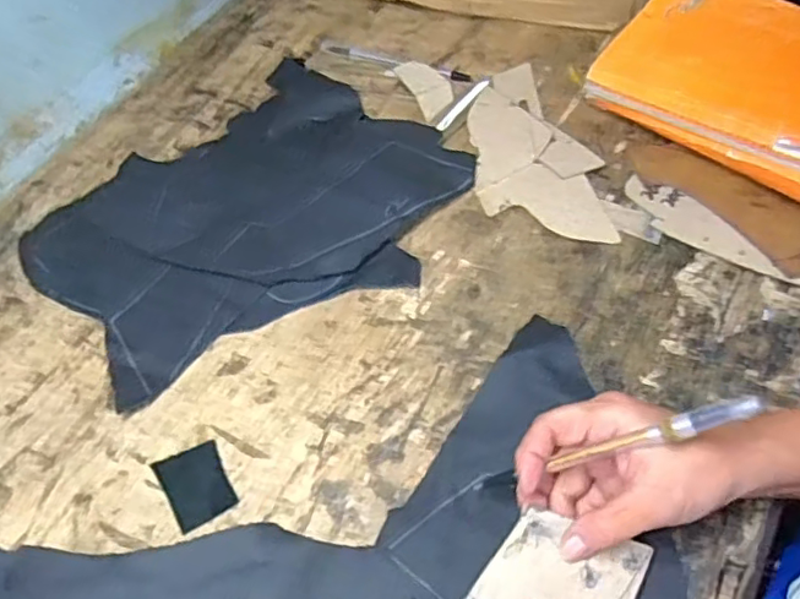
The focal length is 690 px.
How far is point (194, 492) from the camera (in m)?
0.419
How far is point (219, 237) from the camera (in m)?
0.518
